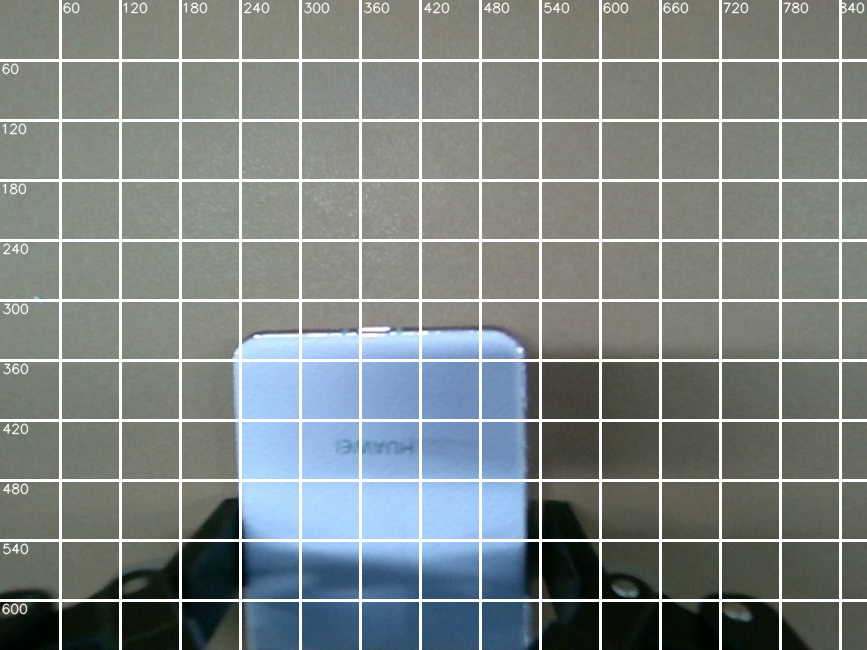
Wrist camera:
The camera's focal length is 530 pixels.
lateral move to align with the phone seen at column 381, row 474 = Left 0.3 cm
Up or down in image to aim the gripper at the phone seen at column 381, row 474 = Up
